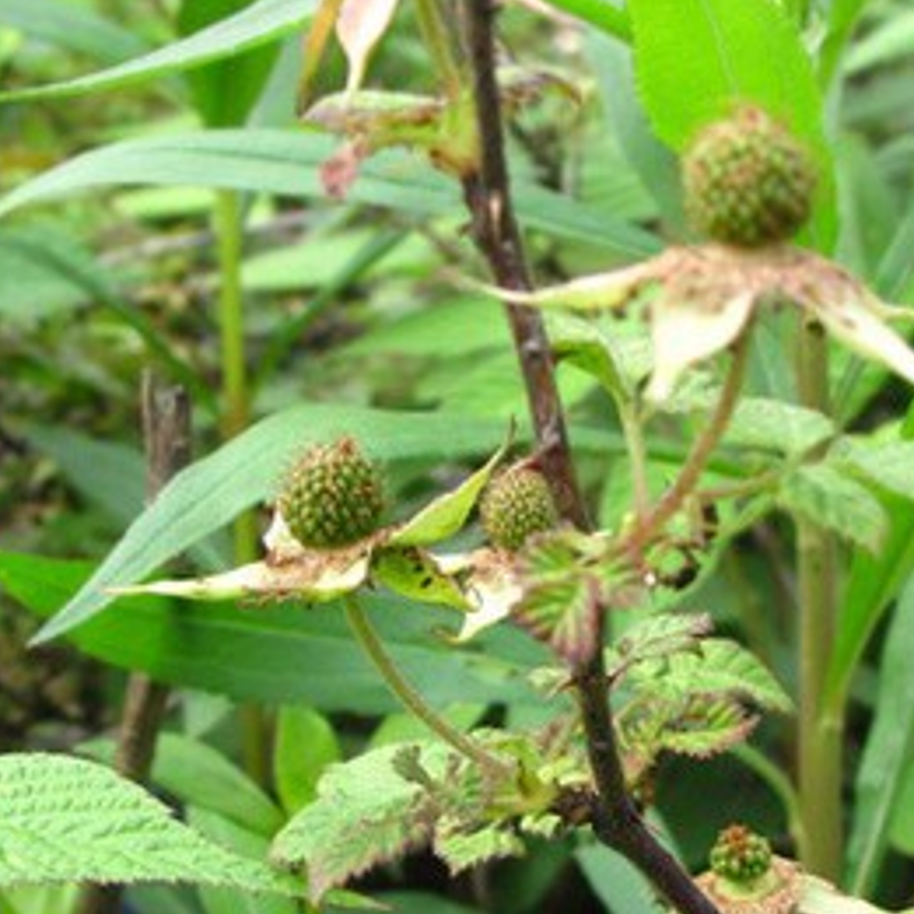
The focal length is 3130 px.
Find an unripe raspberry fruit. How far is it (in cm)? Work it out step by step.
Location: (747, 180)
Endpoints: (726, 120), (768, 246)
Size in the image = √((768 - 726)² + (246 - 120)²) = 133 px
Real size ≈ 1.1 cm
Depth = focal length × real size / size in the image = 3130 × 1.1 / 133 = 25.9 cm
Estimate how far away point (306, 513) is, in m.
0.282
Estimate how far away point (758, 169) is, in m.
0.250
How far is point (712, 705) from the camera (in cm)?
29.5
